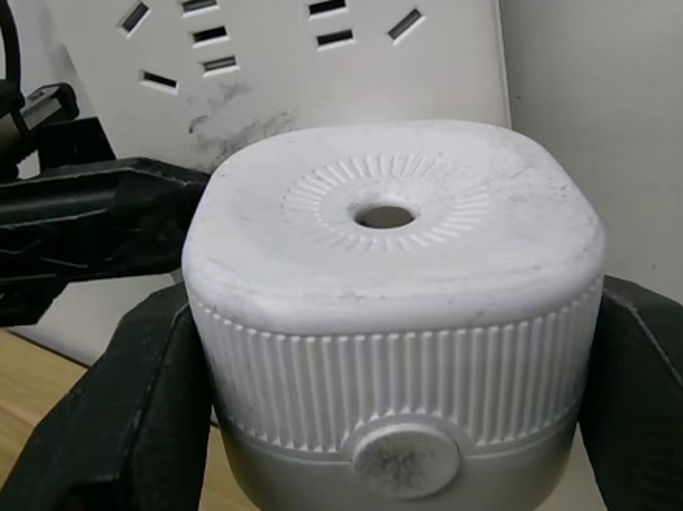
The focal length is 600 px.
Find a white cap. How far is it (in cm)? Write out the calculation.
Location: (391, 280)
Edge pixels: (202, 341), (594, 317)
Span in the image = √((594 - 202)² + (341 - 317)²) = 393 px
Real span ≈ 4.9 cm
Distance = focal length · real span / span in the image = 600 · 4.9 / 393 = 7.5 cm
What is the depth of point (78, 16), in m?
0.12
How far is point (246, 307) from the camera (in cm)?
6.9
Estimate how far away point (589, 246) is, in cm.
7.2
